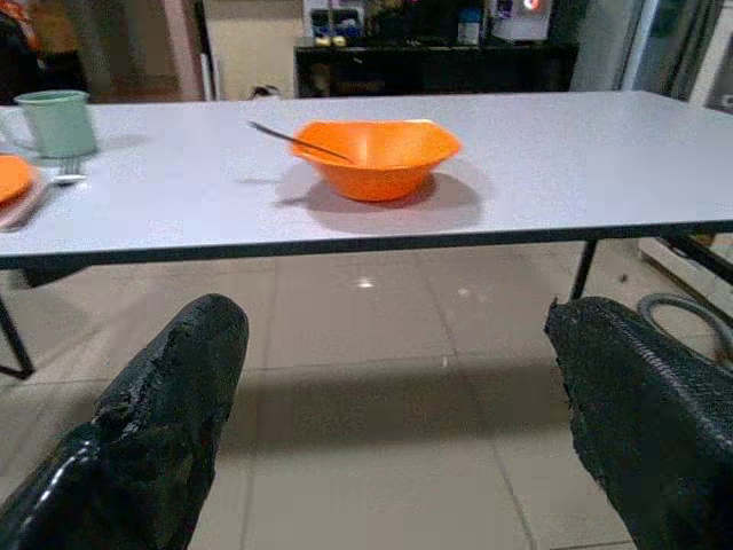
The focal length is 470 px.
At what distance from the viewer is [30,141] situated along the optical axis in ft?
2.136

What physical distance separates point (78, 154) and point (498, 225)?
21.66 inches

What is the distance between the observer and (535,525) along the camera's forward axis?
2.751 feet

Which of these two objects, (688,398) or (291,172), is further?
(291,172)

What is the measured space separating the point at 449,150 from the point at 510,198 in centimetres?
8.1

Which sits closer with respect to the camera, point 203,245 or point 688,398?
point 688,398

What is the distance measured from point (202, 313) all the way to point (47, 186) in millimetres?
548

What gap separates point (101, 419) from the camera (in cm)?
6.1

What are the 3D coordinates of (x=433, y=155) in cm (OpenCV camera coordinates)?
(7.4, -12.8, 51.4)

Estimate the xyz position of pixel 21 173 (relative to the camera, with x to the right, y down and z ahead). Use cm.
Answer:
(-38.2, -10.8, 51.2)

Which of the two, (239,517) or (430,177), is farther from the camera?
(239,517)

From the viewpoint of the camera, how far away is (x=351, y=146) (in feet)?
1.735

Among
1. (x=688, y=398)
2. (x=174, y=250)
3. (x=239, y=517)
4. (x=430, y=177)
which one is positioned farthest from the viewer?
(x=239, y=517)

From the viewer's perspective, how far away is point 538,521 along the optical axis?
0.842 m

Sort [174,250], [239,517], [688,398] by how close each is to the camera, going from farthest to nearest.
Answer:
1. [239,517]
2. [174,250]
3. [688,398]

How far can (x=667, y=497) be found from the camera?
0.215 feet

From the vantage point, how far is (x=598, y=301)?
8.8 centimetres

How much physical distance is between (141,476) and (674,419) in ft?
0.234

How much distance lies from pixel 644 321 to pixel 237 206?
43.3cm

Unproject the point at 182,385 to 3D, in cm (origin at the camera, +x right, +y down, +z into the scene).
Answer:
(-2.8, 1.7, 7.1)

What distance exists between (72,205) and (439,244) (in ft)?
1.218

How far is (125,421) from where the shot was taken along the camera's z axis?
0.061m

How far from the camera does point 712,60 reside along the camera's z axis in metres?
1.268
